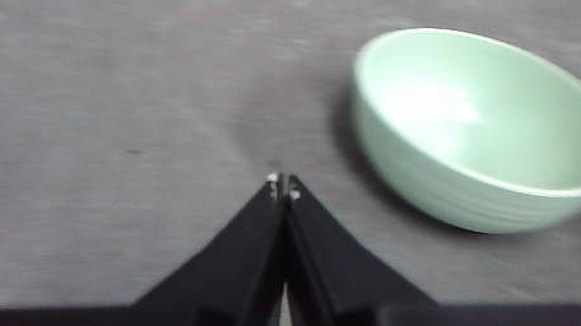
To be in line with the green bowl at 487,125, the fingertips should slide 125 mm right.
Moving straight along its axis, the tool tip reaches the level of the green bowl at 487,125 after 208 mm.
